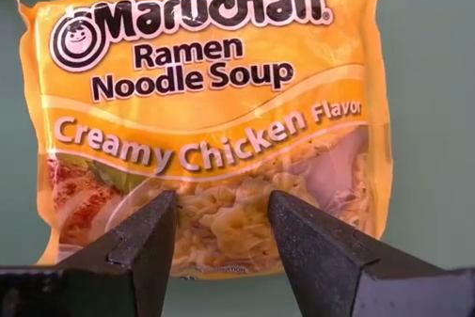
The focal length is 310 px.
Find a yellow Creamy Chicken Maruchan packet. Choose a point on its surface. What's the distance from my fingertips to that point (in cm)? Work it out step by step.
Where the fingertips would meet: pixel (225, 203), depth ≈ 11.0 cm
Yellow Creamy Chicken Maruchan packet: pixel (204, 119), depth ≈ 9.7 cm
Ahead = object depth - fingertip depth = 9.7 - 11.0 = -1.3 cm
Right of the fingertips ≈ -0.8 cm
Down from the fingertips ≈ -2.9 cm
Total distance = √(ahead² + right² + down²) = √((-1.3)² + (-0.8)² + (-2.9)²) = 3.3 cm
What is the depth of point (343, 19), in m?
0.095
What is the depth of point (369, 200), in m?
0.100
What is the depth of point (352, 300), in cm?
6.1
